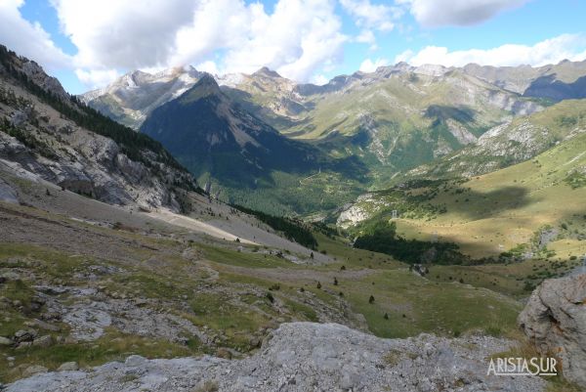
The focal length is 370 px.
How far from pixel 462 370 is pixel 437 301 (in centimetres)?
5045

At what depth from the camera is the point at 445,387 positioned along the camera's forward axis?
50.1 ft

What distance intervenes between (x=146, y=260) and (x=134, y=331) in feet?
80.7

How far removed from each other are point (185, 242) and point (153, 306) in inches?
1835

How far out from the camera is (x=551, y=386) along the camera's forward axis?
14727 millimetres

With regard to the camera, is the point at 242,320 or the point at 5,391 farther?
the point at 242,320

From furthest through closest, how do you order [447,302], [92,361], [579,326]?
1. [447,302]
2. [92,361]
3. [579,326]

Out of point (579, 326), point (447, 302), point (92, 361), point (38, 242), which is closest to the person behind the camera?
point (579, 326)

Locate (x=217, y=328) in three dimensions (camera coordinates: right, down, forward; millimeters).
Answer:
(-6422, 11269, 31625)

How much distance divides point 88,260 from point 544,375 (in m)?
39.7

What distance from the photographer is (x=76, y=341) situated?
23.2 meters

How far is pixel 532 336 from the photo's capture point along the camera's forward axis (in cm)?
1803

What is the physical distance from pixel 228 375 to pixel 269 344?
165 inches

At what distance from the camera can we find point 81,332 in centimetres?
2467

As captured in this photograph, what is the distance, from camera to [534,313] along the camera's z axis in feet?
60.3

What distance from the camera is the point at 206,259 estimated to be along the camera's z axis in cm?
6681

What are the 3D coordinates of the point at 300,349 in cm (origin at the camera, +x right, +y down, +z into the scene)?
(37, 779, 1894)

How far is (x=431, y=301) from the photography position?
63.3 m

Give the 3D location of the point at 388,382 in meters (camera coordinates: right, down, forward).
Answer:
(4.13, 8.09, 16.17)

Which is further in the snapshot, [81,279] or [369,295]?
[369,295]

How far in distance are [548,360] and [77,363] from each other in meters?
23.6

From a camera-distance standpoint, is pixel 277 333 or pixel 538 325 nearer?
pixel 538 325

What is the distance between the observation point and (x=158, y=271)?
4700cm
